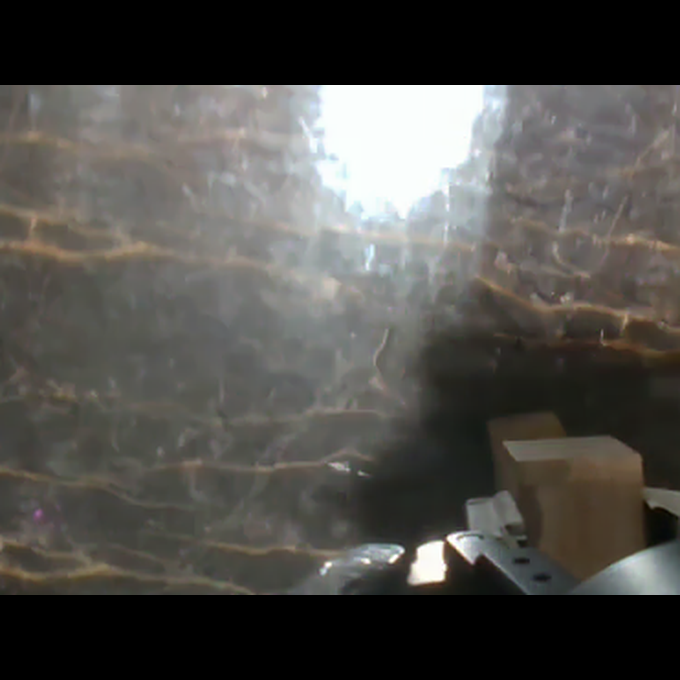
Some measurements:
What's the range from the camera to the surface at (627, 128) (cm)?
About 33.6 cm
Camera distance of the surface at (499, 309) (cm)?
About 35.0 cm
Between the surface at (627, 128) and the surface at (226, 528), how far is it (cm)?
About 24.2 cm
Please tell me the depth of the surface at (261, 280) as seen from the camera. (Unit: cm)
About 35.5 cm
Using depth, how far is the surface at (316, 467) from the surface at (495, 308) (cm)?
About 10.4 cm
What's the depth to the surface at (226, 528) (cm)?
About 36.9 cm
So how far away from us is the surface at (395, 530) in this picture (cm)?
About 36.4 cm
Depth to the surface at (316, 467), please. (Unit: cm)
About 36.3 cm
